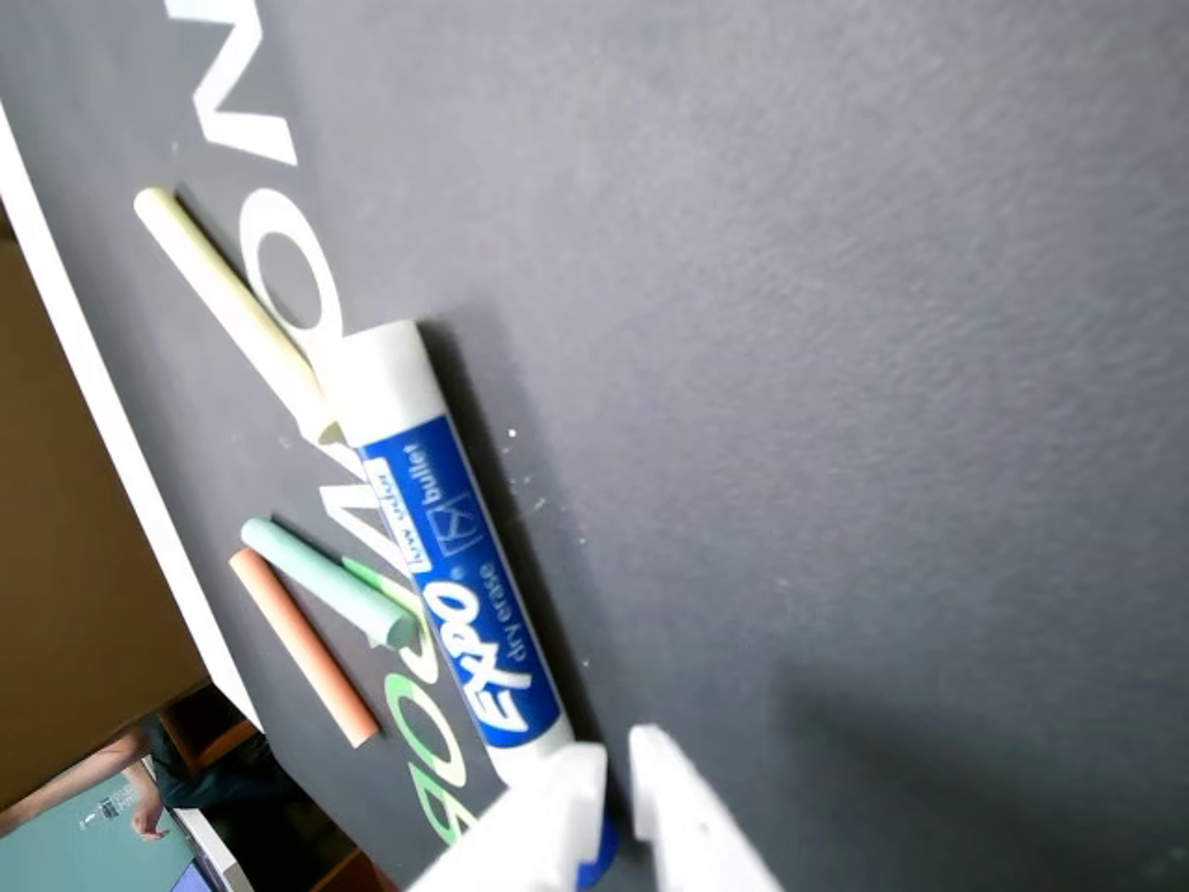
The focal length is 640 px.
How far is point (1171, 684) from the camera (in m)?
0.06
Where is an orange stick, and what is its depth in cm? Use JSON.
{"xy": [316, 660], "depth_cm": 22.3}
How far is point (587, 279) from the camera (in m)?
0.09
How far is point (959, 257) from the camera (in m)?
0.06
